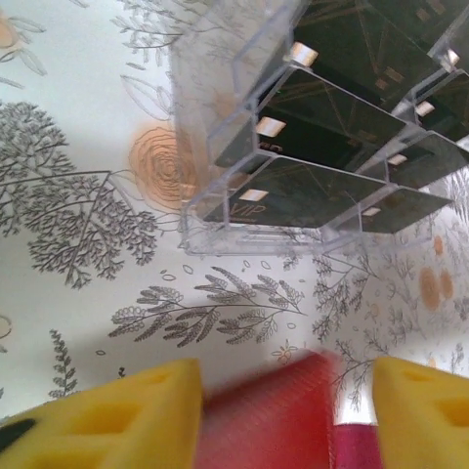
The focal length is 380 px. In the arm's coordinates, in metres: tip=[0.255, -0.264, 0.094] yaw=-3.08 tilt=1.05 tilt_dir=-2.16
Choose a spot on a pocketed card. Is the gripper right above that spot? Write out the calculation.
Pocketed card: pixel (291, 192)
Where the gripper would land: (138, 369)
Gap right in the picture ≈ 0.050 m
Gap up in the picture ≈ 0.078 m
Picture right, in the arm's axes = (cos(yaw), sin(yaw)) = (cos(-3.08), sin(-3.08)) = (-0.998, -0.062)
Picture up, in the arm's axes = (-sin(yaw), cos(yaw)) = (0.062, -0.998)
Move = gap right × picture right + gap up × picture up = 0.050 × (-0.998, -0.062) + 0.078 × (0.062, -0.998) = (-0.045, -0.081) m
Target = tip + move = (0.255, -0.264) + (-0.045, -0.081) = (0.210, -0.345) m
Length of the move = √((-0.045)² + (-0.081)²) = 0.093 m
Lined up (within 0.02 m)? 0.093 ≥ 0.02, so no
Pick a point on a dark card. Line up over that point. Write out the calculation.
Dark card: pixel (432, 156)
Where the gripper would land: (138, 369)
Gap right in the picture ≈ 0.146 m
Gap up in the picture ≈ 0.122 m
Picture right, in the arm's axes = (cos(yaw), sin(yaw)) = (cos(-3.08), sin(-3.08)) = (-0.998, -0.062)
Picture up, in the arm's axes = (-sin(yaw), cos(yaw)) = (0.062, -0.998)
Move = gap right × picture right + gap up × picture up = 0.146 × (-0.998, -0.062) + 0.122 × (0.062, -0.998) = (-0.138, -0.131) m
Target = tip + move = (0.255, -0.264) + (-0.138, -0.131) = (0.117, -0.395) m
Length of the move = √((-0.138)² + (-0.131)²) = 0.190 m
Lined up before the move (within 0.02 m)? 0.190 ≥ 0.02, so no
